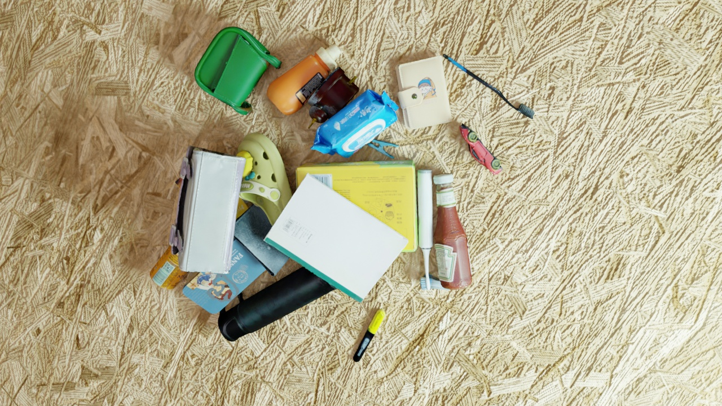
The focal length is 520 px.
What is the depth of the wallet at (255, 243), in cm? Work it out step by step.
Endpoints: (240, 215), (286, 262)
Real size ≈ 12.0 cm
Size in the image = √((286 − 240)² + (262 − 215)²) = 66 px
Distance from the camera = focal length × real size ÷ size in the image = 520 × 12.0 ÷ 66 = 94.5 cm
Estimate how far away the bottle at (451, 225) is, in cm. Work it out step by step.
Endpoints: (442, 174), (456, 288)
Real size ≈ 20.7 cm
Size in the image = √((456 − 442)² + (288 − 174)²) = 115 px
Distance from the camera = focal length × real size ÷ size in the image = 520 × 20.7 ÷ 115 = 93.6 cm
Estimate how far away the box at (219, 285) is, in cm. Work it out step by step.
Endpoints: (196, 304), (251, 253)
Real size ≈ 14.2 cm
Size in the image = √((251 − 196)² + (304 − 253)²) = 75 px
Distance from the camera = focal length × real size ÷ size in the image = 520 × 14.2 ÷ 75 = 98.5 cm
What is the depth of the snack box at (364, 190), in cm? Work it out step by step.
Endpoints: (296, 184), (416, 184)
Real size ≈ 21.6 cm
Size in the image = 416 − 296 = 120 px
Distance from the camera = focal length × real size ÷ size in the image = 520 × 21.6 ÷ 120 = 93.6 cm
